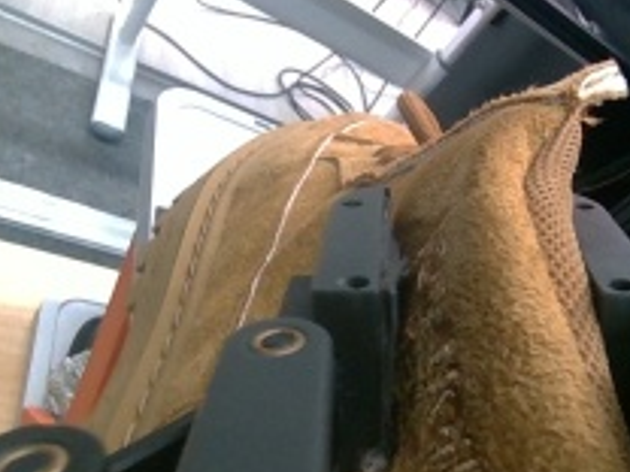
Please compute the straight-line distance between the point @ [492, 331] and the spot at [204, 71]. Answer in centimetres.
Approx. 186.1 centimeters.
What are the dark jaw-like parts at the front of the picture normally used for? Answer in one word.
gripping
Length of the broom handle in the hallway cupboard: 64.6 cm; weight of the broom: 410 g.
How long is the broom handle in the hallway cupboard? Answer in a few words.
64.6 cm
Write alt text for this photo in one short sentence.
A close-up of a brown, suede-like stitched item beside dark gripper parts, with cables on the floor behind.
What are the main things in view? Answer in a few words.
brown fuzzy stitched item, black gripper parts, cables, metal legs
Find which of the spot at [204, 71] and the spot at [495, 443] lies farther from the camera.
The spot at [204, 71].
